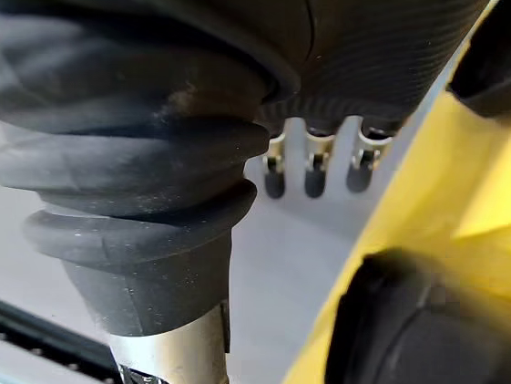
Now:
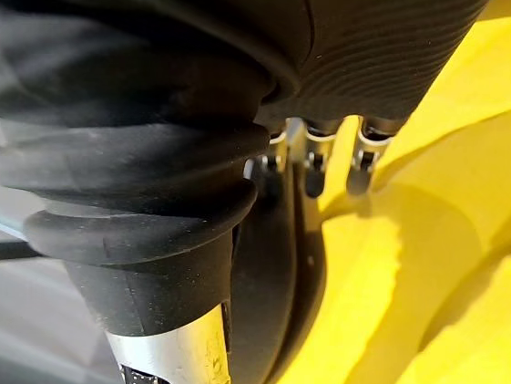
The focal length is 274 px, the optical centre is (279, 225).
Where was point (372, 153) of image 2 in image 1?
on the gripper
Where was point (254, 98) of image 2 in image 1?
on the gripper
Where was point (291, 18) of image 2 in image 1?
on the gripper
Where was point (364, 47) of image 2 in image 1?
on the gripper
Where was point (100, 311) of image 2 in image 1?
on the gripper
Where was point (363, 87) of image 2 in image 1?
on the gripper
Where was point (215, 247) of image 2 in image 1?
on the gripper
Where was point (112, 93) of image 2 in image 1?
on the gripper
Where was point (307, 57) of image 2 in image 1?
on the gripper
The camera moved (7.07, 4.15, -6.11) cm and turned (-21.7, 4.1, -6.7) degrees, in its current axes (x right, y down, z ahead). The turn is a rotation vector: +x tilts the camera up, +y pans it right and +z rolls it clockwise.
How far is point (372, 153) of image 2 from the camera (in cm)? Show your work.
In image 1: it moves with the camera, so can't triangulate
Depth ≈ 13.1 cm
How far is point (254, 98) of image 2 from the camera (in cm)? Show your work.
In image 1: it moves with the camera, so can't triangulate
Depth ≈ 6.0 cm
